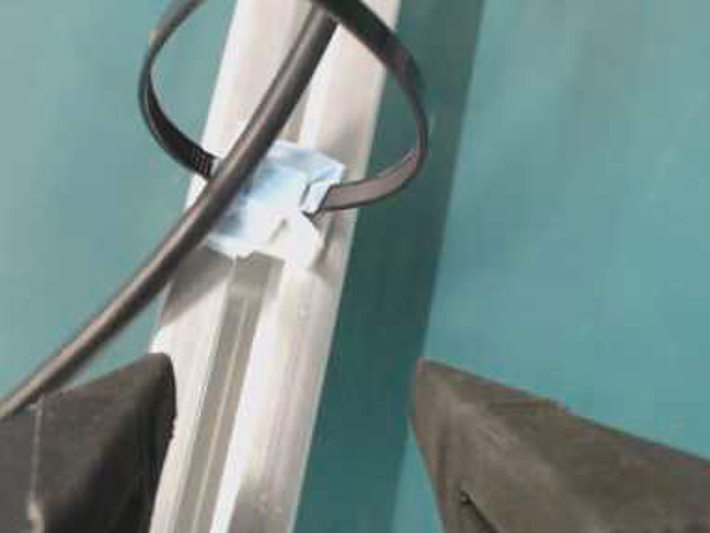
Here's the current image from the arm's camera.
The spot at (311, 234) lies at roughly 20.4 cm from the camera.
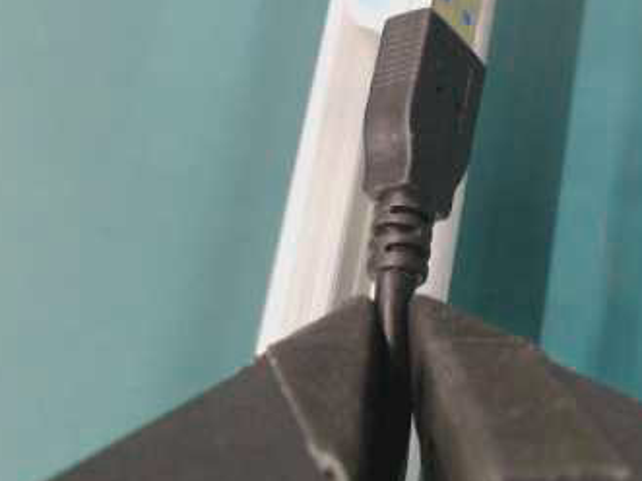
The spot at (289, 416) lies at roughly 9.8 cm from the camera.
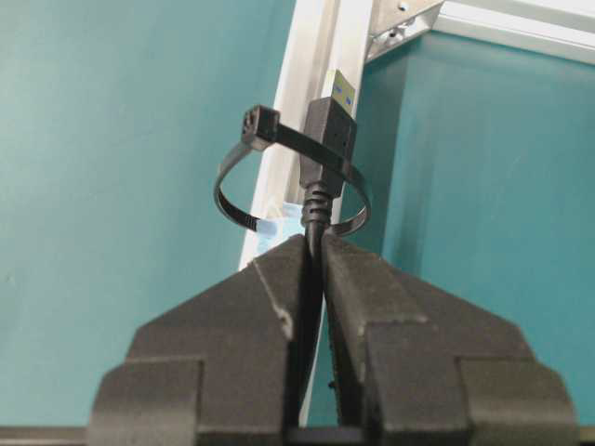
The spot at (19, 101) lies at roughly 23.7 cm from the camera.
